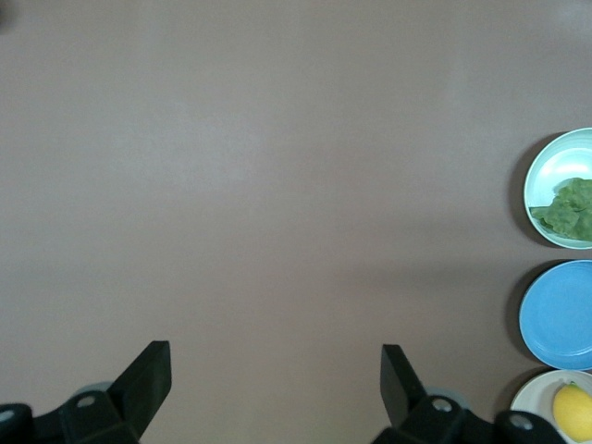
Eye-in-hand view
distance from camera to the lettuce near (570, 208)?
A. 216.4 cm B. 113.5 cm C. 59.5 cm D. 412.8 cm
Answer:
C
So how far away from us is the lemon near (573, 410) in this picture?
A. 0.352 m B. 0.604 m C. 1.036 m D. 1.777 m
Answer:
B
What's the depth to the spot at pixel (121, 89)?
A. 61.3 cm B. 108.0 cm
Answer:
A
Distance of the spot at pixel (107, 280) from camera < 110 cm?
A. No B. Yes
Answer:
B
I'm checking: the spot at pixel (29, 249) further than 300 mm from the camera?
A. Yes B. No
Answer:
A
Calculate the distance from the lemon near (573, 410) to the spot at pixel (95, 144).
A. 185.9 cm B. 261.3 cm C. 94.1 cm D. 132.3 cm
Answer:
C
